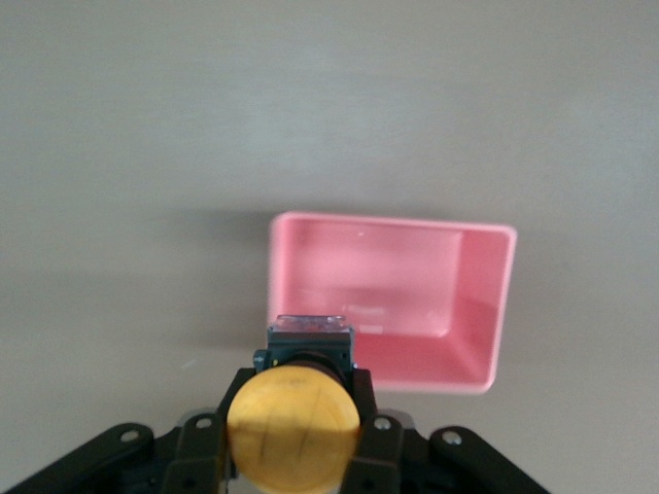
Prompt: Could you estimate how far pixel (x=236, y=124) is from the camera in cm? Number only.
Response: 28.8

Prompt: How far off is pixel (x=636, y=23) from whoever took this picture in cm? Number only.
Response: 28.2

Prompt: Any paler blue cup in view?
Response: no

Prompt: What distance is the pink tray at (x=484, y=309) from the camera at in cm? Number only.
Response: 26.9

